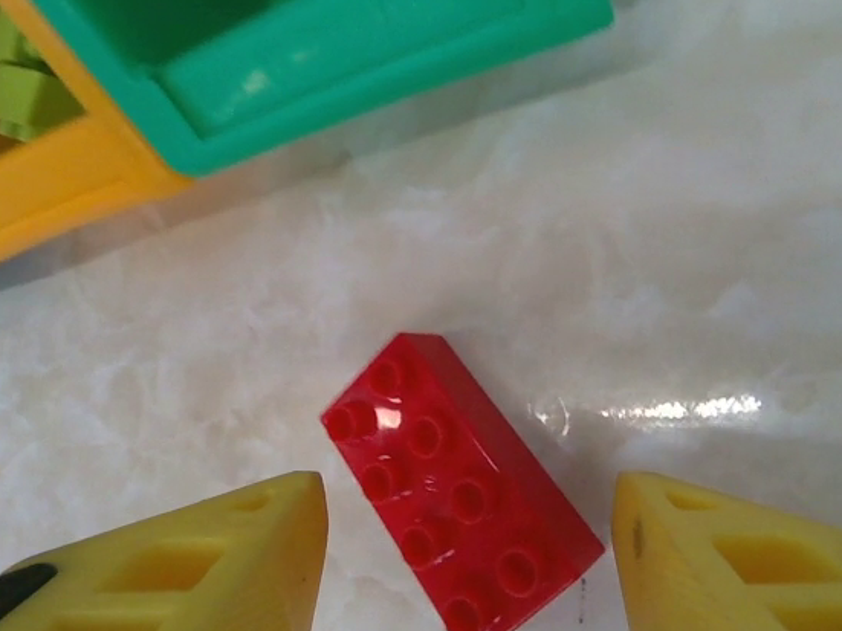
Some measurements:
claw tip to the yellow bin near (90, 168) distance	152 millimeters
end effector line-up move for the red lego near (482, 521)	Right by 3 millimeters; down by 28 millimeters
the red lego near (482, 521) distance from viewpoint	124 millimeters
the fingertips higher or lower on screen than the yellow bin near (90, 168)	Lower
